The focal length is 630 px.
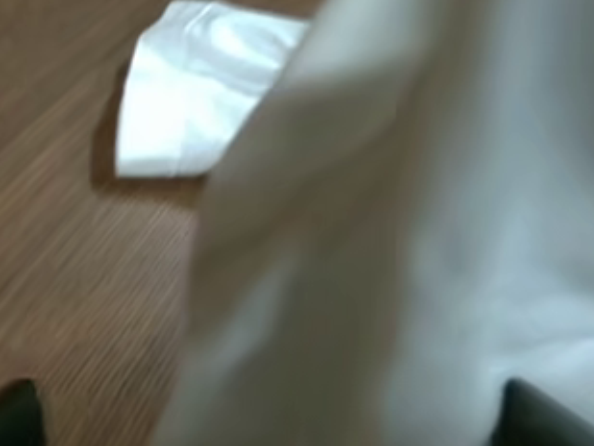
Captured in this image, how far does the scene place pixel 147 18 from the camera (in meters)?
0.324

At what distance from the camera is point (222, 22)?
323 mm

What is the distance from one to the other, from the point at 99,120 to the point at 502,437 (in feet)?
0.766

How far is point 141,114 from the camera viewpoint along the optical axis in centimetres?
27.5

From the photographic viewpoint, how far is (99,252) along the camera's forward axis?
9.71 inches

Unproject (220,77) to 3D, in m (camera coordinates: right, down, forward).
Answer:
(-0.039, -0.073, 0.308)

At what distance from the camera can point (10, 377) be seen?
8.31 inches

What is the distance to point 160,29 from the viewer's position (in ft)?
1.008

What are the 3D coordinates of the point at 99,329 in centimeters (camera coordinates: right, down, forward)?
(-7.4, 4.0, 23.2)

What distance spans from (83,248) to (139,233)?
24 mm

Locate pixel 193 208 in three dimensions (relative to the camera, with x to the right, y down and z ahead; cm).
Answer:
(-4.6, -0.7, 27.6)

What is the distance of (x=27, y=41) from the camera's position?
283 mm

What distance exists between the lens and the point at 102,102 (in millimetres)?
285

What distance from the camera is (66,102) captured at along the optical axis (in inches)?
10.85

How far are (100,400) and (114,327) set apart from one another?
1.08 inches
